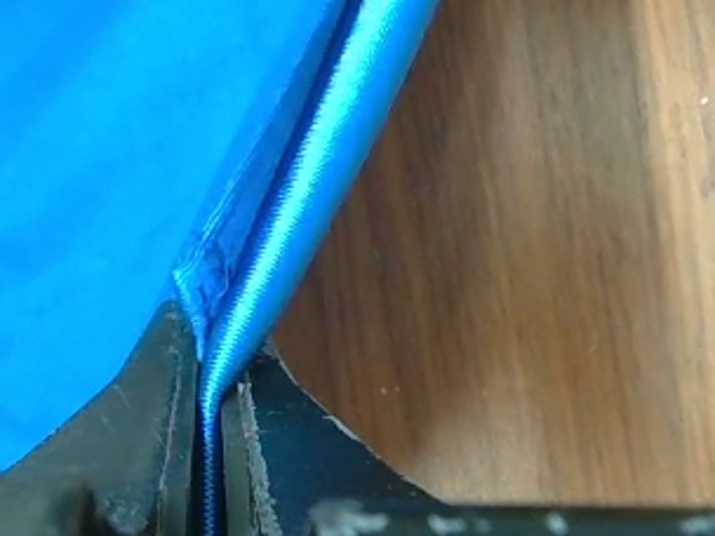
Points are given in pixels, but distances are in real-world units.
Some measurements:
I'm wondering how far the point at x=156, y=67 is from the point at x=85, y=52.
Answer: 1.0 inches.
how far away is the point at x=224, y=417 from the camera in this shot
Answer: 4.0 inches.
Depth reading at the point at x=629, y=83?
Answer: 9.3 inches.
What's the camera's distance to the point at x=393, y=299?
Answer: 9.9 inches.
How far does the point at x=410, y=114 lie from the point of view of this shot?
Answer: 9.9 inches.
